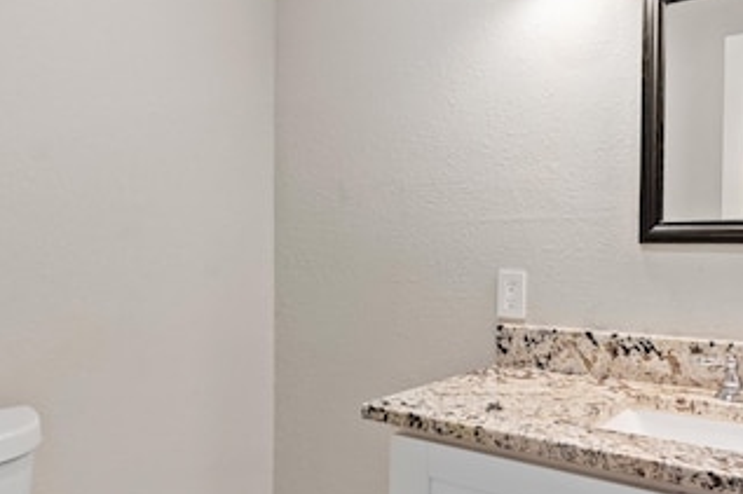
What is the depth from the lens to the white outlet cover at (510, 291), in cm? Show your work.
Opposite edges: (512, 268), (511, 320)
Real span across the line of sight ≈ 13.3 cm
Span in pixels = sqrt((512 - 511)^2 + (320 - 268)^2) = 52 px
Focal length ≈ 650 px
Depth = focal length * real span / span in pixels = 650 * 13.3 / 52 = 166.2 cm
